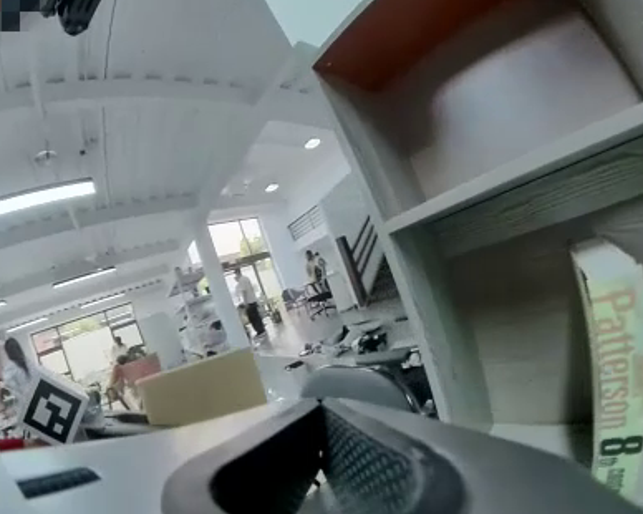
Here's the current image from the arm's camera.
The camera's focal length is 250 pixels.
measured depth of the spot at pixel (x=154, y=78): 1.48 m
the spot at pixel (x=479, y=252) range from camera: 0.29 m
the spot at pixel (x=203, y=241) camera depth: 3.66 m
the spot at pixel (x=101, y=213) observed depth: 2.61 m
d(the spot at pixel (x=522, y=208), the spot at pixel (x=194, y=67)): 2.28 m
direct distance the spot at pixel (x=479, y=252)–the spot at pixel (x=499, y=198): 0.07 m
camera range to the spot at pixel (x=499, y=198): 0.25 m
